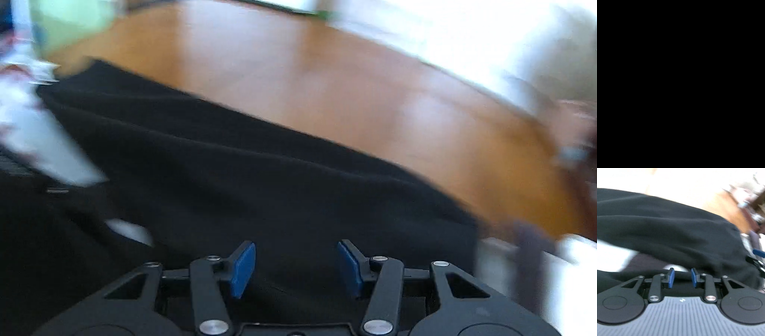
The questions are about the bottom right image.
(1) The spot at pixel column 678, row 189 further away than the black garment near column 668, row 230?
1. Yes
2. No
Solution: 1
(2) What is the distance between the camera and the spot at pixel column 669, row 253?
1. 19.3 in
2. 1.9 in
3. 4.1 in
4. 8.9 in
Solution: 4
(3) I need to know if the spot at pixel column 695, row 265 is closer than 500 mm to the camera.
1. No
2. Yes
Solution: 2
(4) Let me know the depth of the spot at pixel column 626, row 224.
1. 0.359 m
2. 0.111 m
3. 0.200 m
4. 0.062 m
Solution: 3
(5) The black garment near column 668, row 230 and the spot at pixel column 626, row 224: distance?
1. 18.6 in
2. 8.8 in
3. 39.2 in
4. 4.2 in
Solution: 4
